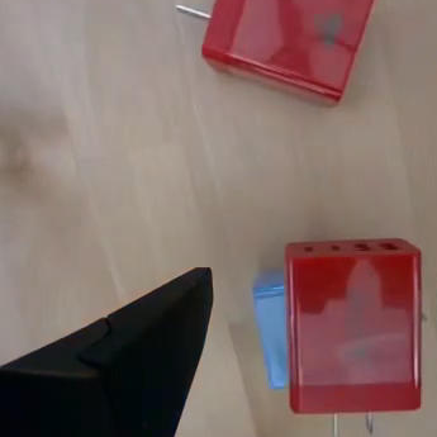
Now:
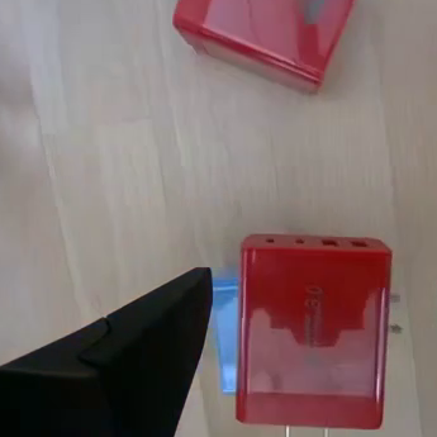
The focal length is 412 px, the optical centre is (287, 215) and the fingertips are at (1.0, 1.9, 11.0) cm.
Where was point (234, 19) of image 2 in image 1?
[258, 45]
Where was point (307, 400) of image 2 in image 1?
[352, 389]
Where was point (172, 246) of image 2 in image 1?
[209, 253]
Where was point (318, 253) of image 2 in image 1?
[353, 258]
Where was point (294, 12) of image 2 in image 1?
[313, 34]
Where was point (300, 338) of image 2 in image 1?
[342, 334]
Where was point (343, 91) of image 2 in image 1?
[359, 101]
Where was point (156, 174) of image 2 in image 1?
[188, 189]
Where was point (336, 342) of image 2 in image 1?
[375, 335]
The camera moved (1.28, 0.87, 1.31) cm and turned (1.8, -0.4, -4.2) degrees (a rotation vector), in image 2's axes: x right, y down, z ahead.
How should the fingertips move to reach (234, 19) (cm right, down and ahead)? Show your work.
Match in image 1: (258, 45)
Lens distortion: small
With the camera's turn undone = (258, 45) rotated by (-1.8, 0.4, 4.2) degrees = (273, 58)
Shift in x = 273 - 234 = 39 px
Pixels from centre = 273 - 287 = -14 px
Depth = (focal length * move right - pixels from centre * move ahead) / shift = (412 * 1.28 - (-14) * 1.31) / 39 = (527.36 - (-18.34)) / 39 = 545.7 / 39 = 14.0 cm
Right of the camera = (x - centre x) * depth / focal length = (234 - 287) * 14.0 / 412 = -1.8 cm
Down from the camera = (y - centre y) * depth / focal length = (19 - 215) * 14.0 / 412 = -6.7 cm
From the fingertips = (right, down, depth) - fingertips = (-1.8, -6.7, 14.0) - (1.0, 1.9, 11.0) = (-2.8, -8.6, 3.0) cm
Between the fingers? no
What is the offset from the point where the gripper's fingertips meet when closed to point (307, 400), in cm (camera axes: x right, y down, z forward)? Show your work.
Match in image 1: (352, 389)
Lens distortion: small
With the camera's turn undone = (352, 389) rotated by (-1.8, 0.4, 4.2) degrees = (342, 409)
Shift in x = 342 - 307 = 35 px
Pixels from centre = 342 - 287 = 55 px
Depth = (focal length * move right - pixels from centre * move ahead) / shift = (412 * 1.28 - 55 * 1.31) / 35 = (527.36 - 72.05) / 35 = 455.31 / 35 = 13.0 cm
Right of the camera = (x - centre x) * depth / focal length = (307 - 287) * 13.0 / 412 = 0.6 cm
Down from the camera = (y - centre y) * depth / focal length = (400 - 215) * 13.0 / 412 = 5.8 cm
From the fingertips = (right, down, depth) - fingertips = (0.6, 5.8, 13.0) - (1.0, 1.9, 11.0) = (-0.4, 3.9, 2.0) cm
Between the fingers? no
